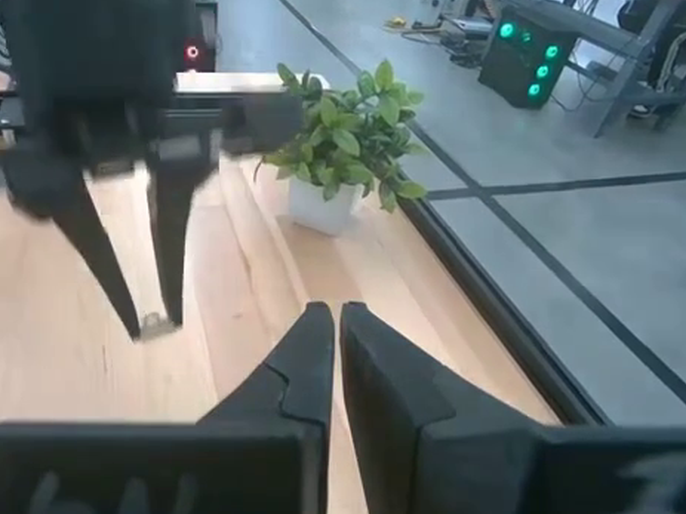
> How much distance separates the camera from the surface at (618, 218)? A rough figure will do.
The camera is 240 cm from the surface at (618, 218).
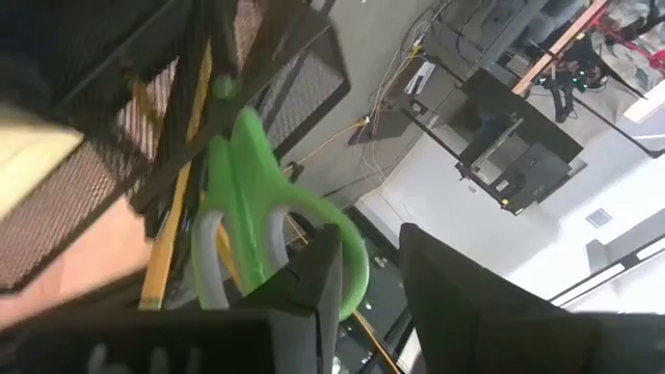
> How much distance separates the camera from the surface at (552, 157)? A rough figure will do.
The camera is 269 cm from the surface at (552, 157).
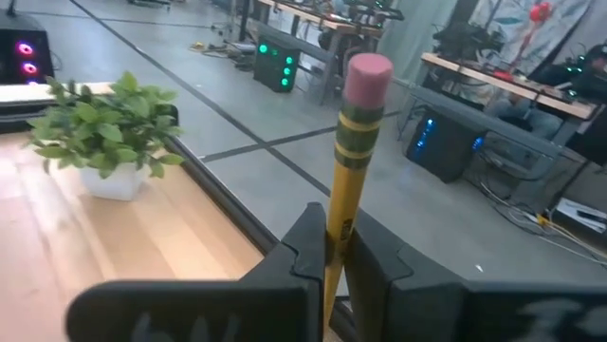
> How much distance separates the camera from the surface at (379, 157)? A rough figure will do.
The camera is 269 cm from the surface at (379, 157).
